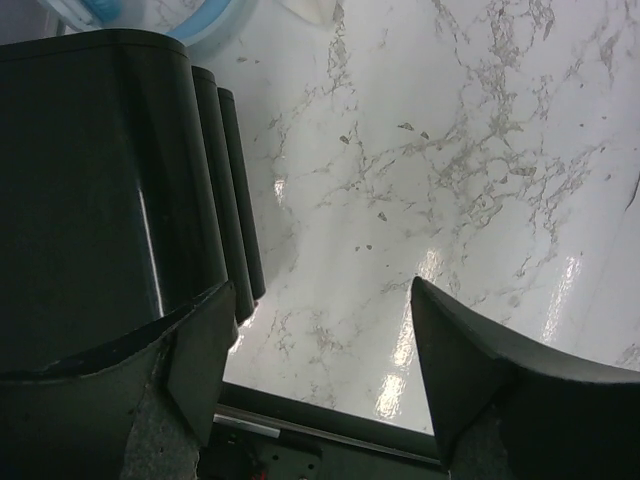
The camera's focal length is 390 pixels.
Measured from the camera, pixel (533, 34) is 374 mm away.
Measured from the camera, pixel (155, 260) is 218 mm away.
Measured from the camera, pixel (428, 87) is 381 mm away.
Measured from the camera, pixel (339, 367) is 420 mm away.
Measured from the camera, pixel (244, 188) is 363 mm away.
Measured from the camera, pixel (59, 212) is 213 mm away.
